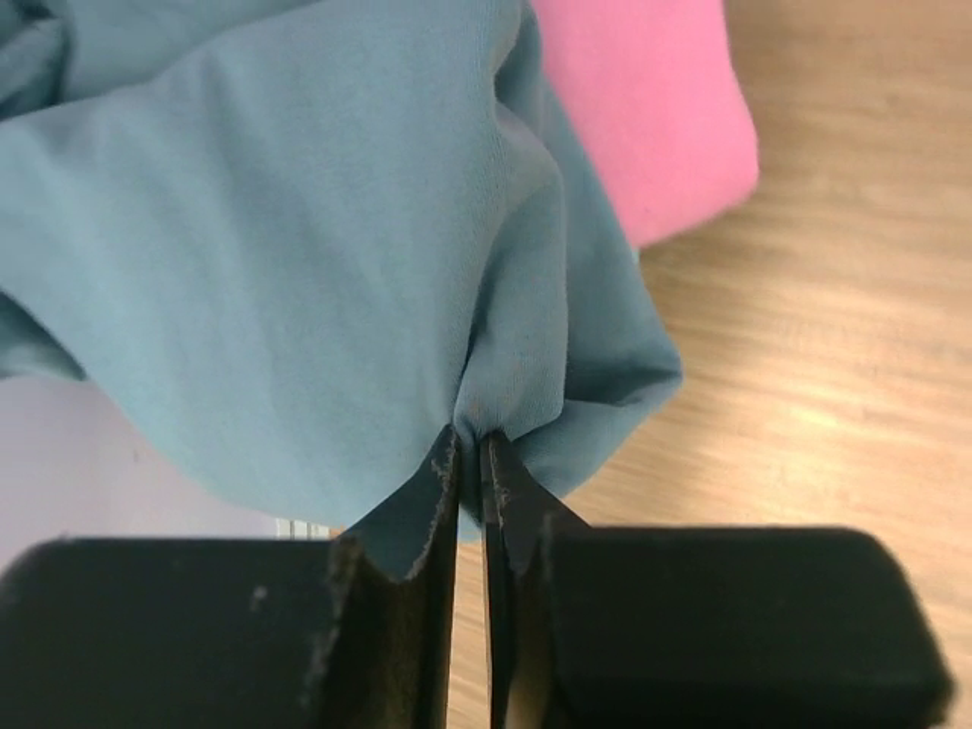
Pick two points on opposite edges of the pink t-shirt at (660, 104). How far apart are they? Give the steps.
True size ≈ 4.4 cm
Edge pixels: (574, 126), (736, 85)
Size in the image = √((736 - 574)² + (126 - 85)²) = 167 px
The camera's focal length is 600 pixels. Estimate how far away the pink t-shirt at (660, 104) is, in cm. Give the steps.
Distance = focal length · true size / size in the image = 600 · 4.4 / 167 = 15.8 cm
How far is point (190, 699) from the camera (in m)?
0.03
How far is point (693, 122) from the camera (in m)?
0.16
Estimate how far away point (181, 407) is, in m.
0.20
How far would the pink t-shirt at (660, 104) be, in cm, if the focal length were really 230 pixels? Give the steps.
Distance = focal length · true size / size in the image = 230 · 4.4 / 167 = 6.1 cm
